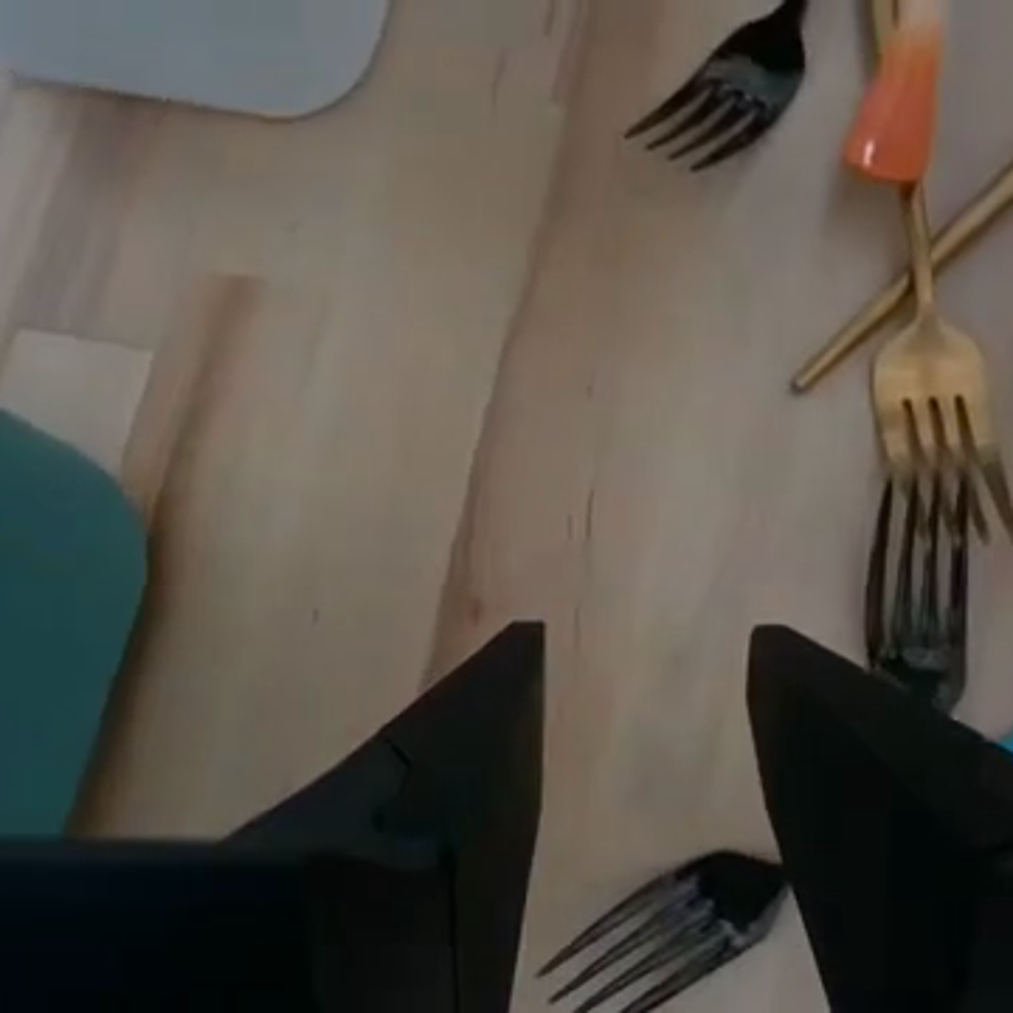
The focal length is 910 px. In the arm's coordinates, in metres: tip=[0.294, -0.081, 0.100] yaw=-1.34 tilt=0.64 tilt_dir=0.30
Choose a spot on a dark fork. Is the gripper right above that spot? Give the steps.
Dark fork: pixel (735, 94)
Spot straight below the gripper: (647, 729)
Offset right in the image ≈ 0.027 m
Offset up in the image ≈ 0.163 m
Image right, in the arm's axes = (cos(yaw), sin(yaw)) = (cos(-1.34), sin(-1.34)) = (0.229, -0.973)
Image up, in the arm's axes = (-sin(yaw), cos(yaw)) = (0.973, 0.229)
Move = offset right × image right + offset up × image up = 0.027 × (0.229, -0.973) + 0.163 × (0.973, 0.229) = (0.165, 0.011) m
Goal = tip + move = (0.294, -0.081) + (0.165, 0.011) = (0.459, -0.070) m
Length of the move = √(0.165² + 0.011²) = 0.165 m
Lined up (within 0.02 m)? 0.165 ≥ 0.02, so no
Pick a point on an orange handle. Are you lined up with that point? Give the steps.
Orange handle: pixel (893, 125)
Spot straight below the gripper: (647, 729)
Offset right in the image ≈ 0.062 m
Offset up in the image ≈ 0.142 m
Image right, in the arm's axes = (cos(yaw), sin(yaw)) = (cos(-1.34), sin(-1.34)) = (0.229, -0.973)
Image up, in the arm's axes = (-sin(yaw), cos(yaw)) = (0.973, 0.229)
Move = offset right × image right + offset up × image up = 0.062 × (0.229, -0.973) + 0.142 × (0.973, 0.229) = (0.152, -0.028) m
Goal = tip + move = (0.294, -0.081) + (0.152, -0.028) = (0.446, -0.109) m
Length of the move = √(0.152² + (-0.028)²) = 0.155 m
Lined up (within 0.02 m)? 0.155 ≥ 0.02, so no
